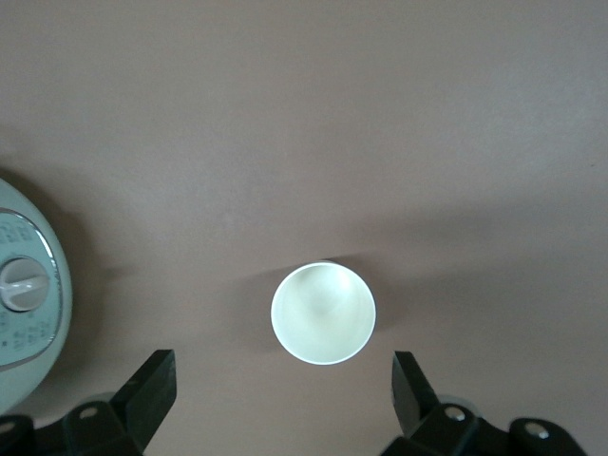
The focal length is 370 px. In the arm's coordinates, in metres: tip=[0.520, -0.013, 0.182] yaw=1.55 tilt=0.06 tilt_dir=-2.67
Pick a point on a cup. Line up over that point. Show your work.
Cup: pixel (324, 308)
Spot straight below the gripper: (301, 294)
Gap right in the picture: about 0.020 m
Gap up in the picture: about -0.015 m
Picture right, in the arm's axes = (cos(yaw), sin(yaw)) = (cos(1.55), sin(1.55)) = (0.021, 1.000)
Picture up, in the arm's axes = (-sin(yaw), cos(yaw)) = (-1.000, 0.021)
Move = gap right * picture right + gap up * picture up = 0.020 * (0.021, 1.000) + (-0.015) * (-1.000, 0.021) = (0.015, 0.020) m
Target = tip + move = (0.520, -0.013) + (0.015, 0.020) = (0.535, 0.007) m
Distance to move = sqrt(0.015^2 + 0.020^2) = 0.025 m
Lined up before moving (within 0.02 m)? 0.025 >= 0.02, so no
